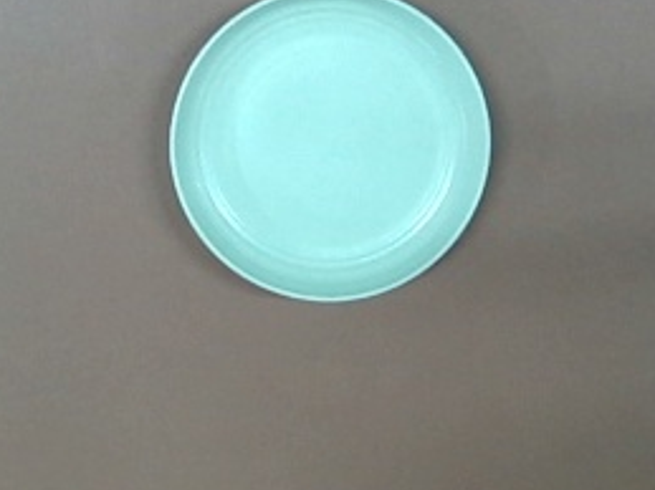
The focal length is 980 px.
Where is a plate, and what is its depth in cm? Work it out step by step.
Pixel: (330, 130)
Opposite edges: (170, 143), (489, 143)
Span in the image = 489 - 170 = 319 px
True span ≈ 20.0 cm
Distance = focal length * true span / span in the image = 980 * 20.0 / 319 = 61.4 cm
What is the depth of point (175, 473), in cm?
67.9
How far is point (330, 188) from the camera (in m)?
0.640
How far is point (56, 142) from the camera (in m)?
0.641
